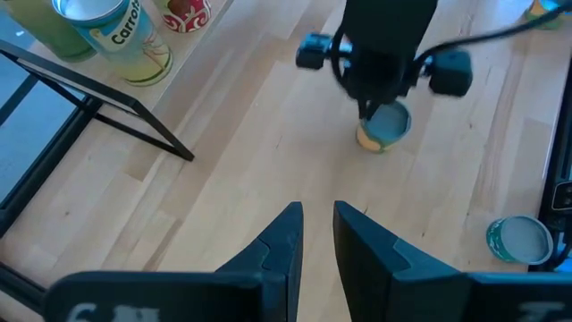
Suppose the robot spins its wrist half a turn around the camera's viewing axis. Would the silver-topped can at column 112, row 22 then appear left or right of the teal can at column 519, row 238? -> right
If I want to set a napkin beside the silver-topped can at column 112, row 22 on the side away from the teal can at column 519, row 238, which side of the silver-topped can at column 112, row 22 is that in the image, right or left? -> left
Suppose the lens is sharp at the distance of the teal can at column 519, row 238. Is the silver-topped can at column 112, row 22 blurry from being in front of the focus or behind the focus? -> in front of the focus
